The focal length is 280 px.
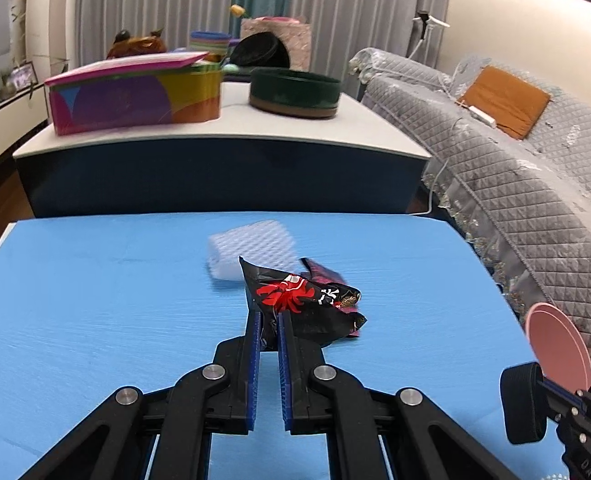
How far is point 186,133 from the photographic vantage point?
0.916ft

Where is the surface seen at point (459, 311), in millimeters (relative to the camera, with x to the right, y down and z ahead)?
(193, 81, 279)

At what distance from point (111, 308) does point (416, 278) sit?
32.7cm

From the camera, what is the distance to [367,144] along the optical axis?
33.5 centimetres

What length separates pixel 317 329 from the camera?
12.7cm

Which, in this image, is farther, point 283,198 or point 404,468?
point 283,198

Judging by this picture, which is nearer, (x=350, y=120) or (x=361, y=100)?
(x=350, y=120)

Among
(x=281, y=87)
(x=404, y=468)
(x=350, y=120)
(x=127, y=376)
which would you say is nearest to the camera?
(x=404, y=468)

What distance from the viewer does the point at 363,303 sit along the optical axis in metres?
0.268

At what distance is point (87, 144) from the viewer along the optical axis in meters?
0.249

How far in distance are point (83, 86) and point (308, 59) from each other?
0.707m

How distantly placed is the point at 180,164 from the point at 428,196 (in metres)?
1.113

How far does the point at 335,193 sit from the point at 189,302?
233 mm

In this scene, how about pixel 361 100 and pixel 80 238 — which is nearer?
pixel 80 238

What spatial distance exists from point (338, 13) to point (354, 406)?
90.41 inches

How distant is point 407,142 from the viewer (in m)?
0.386

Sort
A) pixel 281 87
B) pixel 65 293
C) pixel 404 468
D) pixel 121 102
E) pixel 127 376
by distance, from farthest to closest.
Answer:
pixel 281 87 > pixel 121 102 > pixel 65 293 > pixel 127 376 > pixel 404 468

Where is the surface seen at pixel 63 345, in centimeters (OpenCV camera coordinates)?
(-19.7, 9.1, 16.6)

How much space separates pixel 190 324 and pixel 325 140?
249 millimetres

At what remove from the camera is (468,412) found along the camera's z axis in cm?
18.6

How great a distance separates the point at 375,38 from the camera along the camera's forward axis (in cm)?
173.6

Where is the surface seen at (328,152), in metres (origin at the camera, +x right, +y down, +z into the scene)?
(0.041, -0.106, 0.327)

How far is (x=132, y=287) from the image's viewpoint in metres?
0.231
